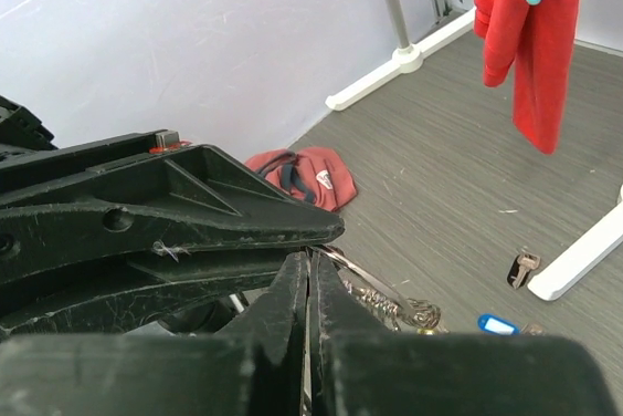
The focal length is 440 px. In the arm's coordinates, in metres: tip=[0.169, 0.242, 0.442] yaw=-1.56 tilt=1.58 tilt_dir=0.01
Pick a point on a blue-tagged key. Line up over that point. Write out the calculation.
Blue-tagged key: pixel (492, 323)
Where the gripper would land: below the picture
Error right in the picture ≈ 0.062 m
Error up in the picture ≈ 0.154 m
Picture right, in the arm's axes = (cos(yaw), sin(yaw)) = (cos(-1.56), sin(-1.56)) = (0.011, -1.000)
Picture up, in the arm's axes = (-sin(yaw), cos(yaw)) = (1.000, 0.011)
Move = error right × picture right + error up × picture up = 0.062 × (0.011, -1.000) + 0.154 × (1.000, 0.011) = (0.155, -0.060) m
New position = tip + move = (0.169, 0.242) + (0.155, -0.060) = (0.324, 0.182) m
Length of the move = √(0.155² + (-0.060)²) = 0.166 m
Lined up before moving (within 0.02 m)? 0.166 ≥ 0.02, so no
